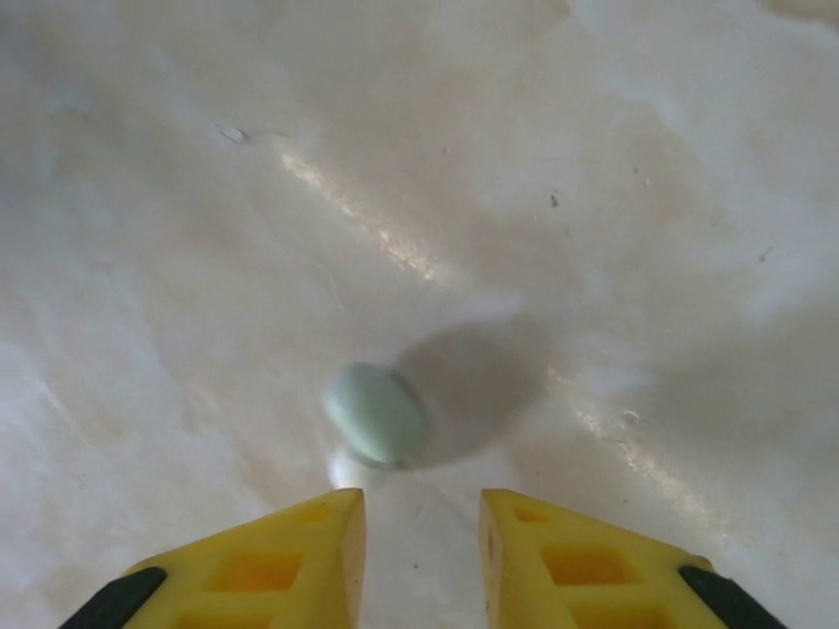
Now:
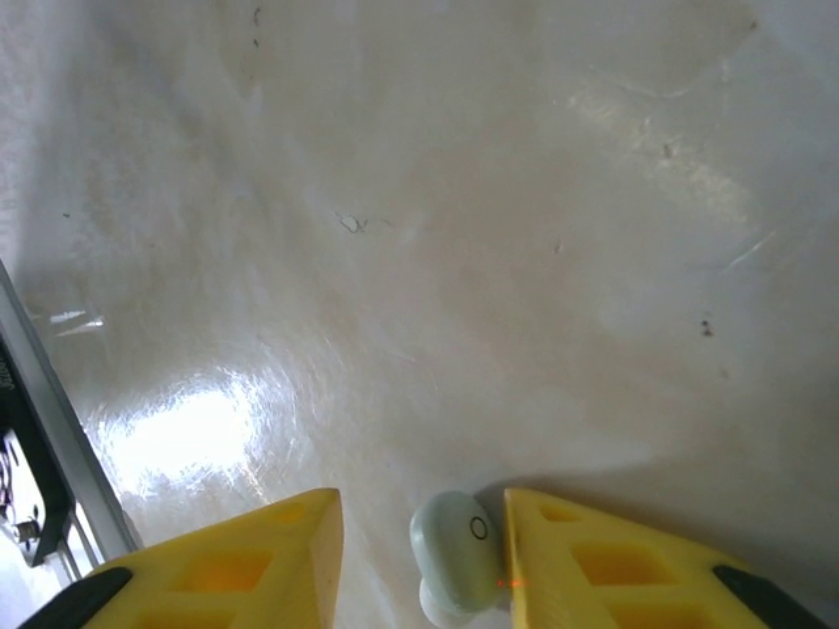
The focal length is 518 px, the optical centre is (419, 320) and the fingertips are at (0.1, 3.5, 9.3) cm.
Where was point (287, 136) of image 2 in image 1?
[151, 47]
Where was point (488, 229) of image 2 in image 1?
[385, 138]
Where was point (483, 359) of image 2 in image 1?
[381, 248]
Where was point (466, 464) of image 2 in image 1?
[366, 347]
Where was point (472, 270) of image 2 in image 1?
[370, 173]
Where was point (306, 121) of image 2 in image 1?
[179, 33]
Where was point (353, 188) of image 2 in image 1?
[239, 100]
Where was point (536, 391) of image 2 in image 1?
[432, 267]
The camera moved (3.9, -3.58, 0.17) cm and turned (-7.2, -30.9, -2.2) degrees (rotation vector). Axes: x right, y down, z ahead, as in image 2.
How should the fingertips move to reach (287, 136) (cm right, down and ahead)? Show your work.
Match in image 1: (151, 47)
Lens distortion: small
Without the rotation = (151, 47) rotated by (7.2, 30.9, 2.2) degrees = (455, -11)
Parallax in x = 455 - 287 = 168 px
Pixels from centre = 455 - 419 = 36 px
Depth = (focal length · move right - pixels from centre · move ahead) / parallax = (518 · 3.9 - 36 · 0.17) / 168 = (2020.2 - 6.12) / 168 = 2014.08 / 168 = 12.0 cm
Right of the camera = (x - centre x) · depth / focal length = (287 - 419) · 12.0 / 518 = -3.1 cm
Down from the camera = (y - centre y) · depth / focal length = (136 - 320) · 12.0 / 518 = -4.3 cm
Offset = (right, down, depth) - fingertips = (-3.1, -4.3, 12.0) - (0.1, 3.5, 9.3) = (-3.2, -7.8, 2.7) cm
Between the fingers? no
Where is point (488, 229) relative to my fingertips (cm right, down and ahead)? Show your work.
Match in image 1: (385, 138)
Lens distortion: small
Without the rotation = (385, 138) rotated by (7.2, 30.9, 2.2) degrees = (703, 35)
Parallax in x = 703 - 488 = 215 px
Pixels from centre = 703 - 419 = 284 px
Depth = (focal length · move right - pixels from centre · move ahead) / parallax = (518 · 3.9 - 284 · 0.17) / 215 = (2020.2 - 48.28) / 215 = 1971.92 / 215 = 9.2 cm
Right of the camera = (x - centre x) · depth / focal length = (488 - 419) · 9.2 / 518 = 1.2 cm
Down from the camera = (y - centre y) · depth / focal length = (229 - 320) · 9.2 / 518 = -1.6 cm
Offset = (right, down, depth) - fingertips = (1.2, -1.6, 9.2) - (0.1, 3.5, 9.3) = (1.1, -5.1, -0.1) cm
Between the fingers? no
